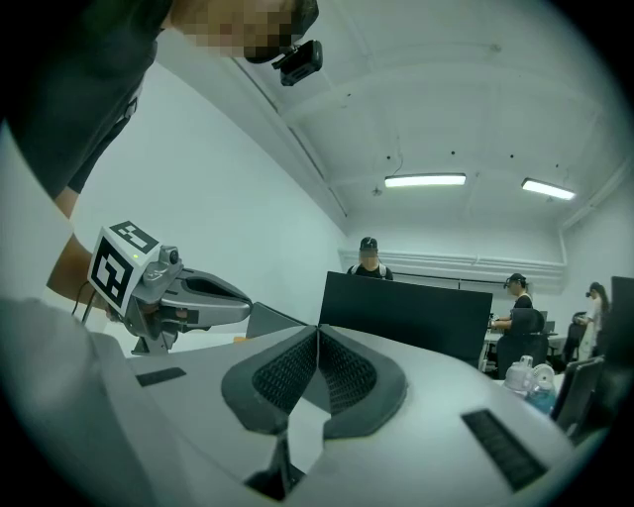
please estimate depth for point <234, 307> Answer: 0.15 m
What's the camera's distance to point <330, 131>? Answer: 2.14 m
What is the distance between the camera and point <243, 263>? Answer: 1.49 m
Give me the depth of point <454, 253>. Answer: 2.51 m
